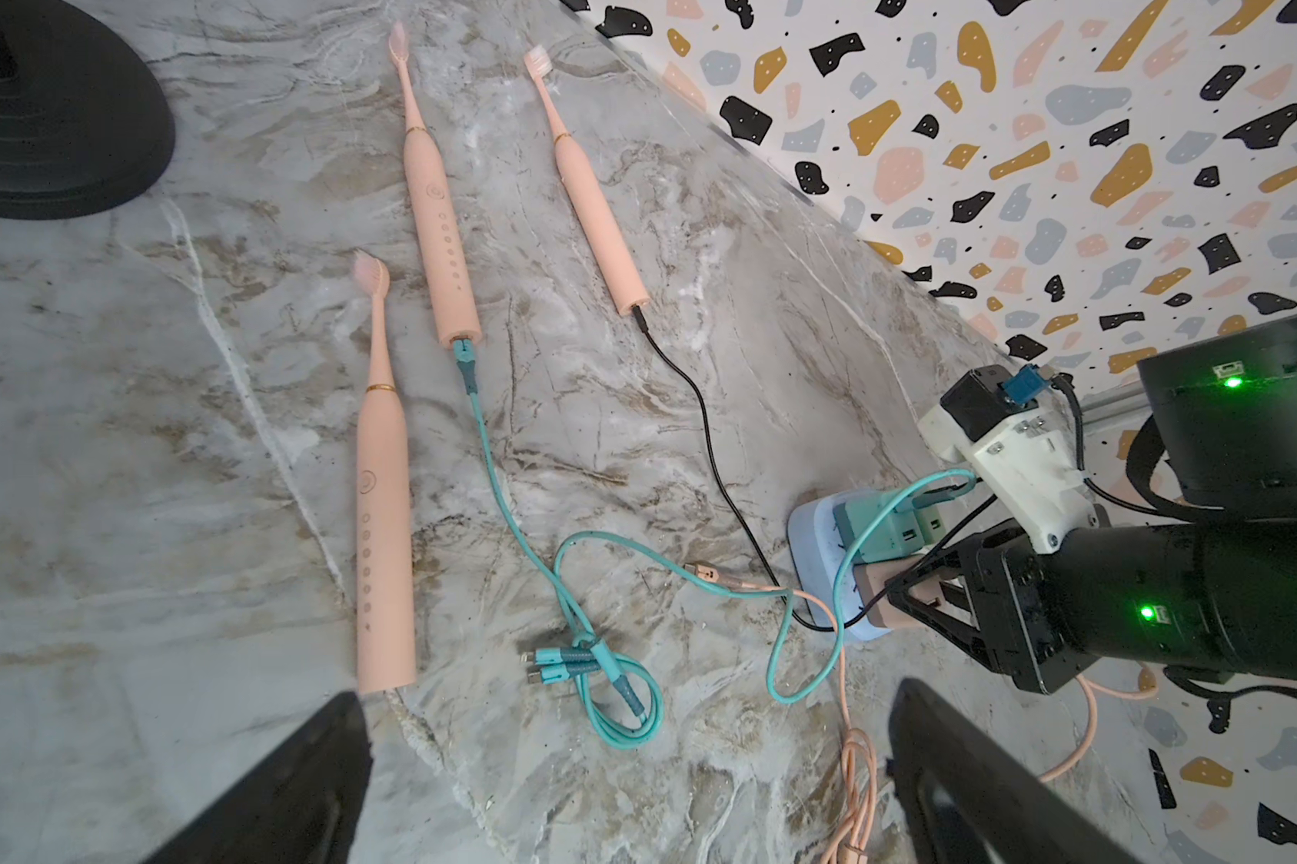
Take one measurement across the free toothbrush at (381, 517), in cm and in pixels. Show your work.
True size ≈ 20.5 cm
Opposite edges: (373, 257), (387, 689)
Size in the image = √((387 − 373)² + (689 − 257)²) = 432 px
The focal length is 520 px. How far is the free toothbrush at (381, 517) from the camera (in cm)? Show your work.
Depth = focal length × true size ÷ size in the image = 520 × 20.5 ÷ 432 = 24.7 cm
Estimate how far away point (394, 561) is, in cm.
24.2
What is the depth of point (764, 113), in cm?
54.1
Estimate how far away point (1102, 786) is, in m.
0.489
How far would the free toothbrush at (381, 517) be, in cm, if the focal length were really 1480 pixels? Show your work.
Depth = focal length × true size ÷ size in the image = 1480 × 20.5 ÷ 432 = 70.2 cm
